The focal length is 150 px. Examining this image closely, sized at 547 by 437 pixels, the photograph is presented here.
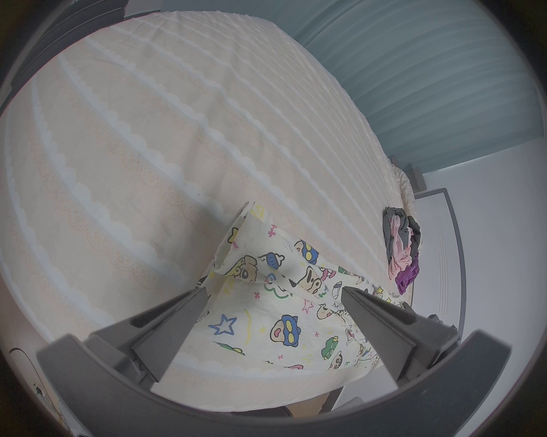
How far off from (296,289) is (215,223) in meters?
0.12

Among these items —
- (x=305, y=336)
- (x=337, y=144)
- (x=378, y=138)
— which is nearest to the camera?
(x=305, y=336)

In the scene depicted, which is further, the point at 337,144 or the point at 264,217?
the point at 337,144

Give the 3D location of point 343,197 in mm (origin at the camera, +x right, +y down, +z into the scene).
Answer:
(166, -51, 330)

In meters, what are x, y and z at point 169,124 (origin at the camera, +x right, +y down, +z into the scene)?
(-0.124, -0.111, 0.134)

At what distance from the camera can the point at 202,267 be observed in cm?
13.5

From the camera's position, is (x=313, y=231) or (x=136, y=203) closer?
(x=136, y=203)

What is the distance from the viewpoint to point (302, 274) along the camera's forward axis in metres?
0.15

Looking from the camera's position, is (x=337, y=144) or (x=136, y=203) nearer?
(x=136, y=203)

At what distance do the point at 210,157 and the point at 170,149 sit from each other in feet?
0.16

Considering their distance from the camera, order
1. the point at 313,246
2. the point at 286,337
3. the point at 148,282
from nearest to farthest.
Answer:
the point at 148,282
the point at 286,337
the point at 313,246

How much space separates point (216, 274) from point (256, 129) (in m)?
0.21

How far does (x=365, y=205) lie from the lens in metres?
0.41

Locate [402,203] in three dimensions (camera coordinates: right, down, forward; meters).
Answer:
(0.969, -0.112, 0.893)

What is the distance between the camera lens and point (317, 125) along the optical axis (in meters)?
0.34

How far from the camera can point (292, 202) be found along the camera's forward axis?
22.5 centimetres

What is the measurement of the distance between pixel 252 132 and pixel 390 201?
0.80 meters

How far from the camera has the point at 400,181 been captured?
1.00 meters

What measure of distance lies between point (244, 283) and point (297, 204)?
14.5 centimetres

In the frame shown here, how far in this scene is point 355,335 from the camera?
24.4 centimetres

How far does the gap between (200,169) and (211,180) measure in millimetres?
17

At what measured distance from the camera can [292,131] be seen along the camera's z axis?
266mm

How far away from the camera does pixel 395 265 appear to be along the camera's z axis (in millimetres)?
458
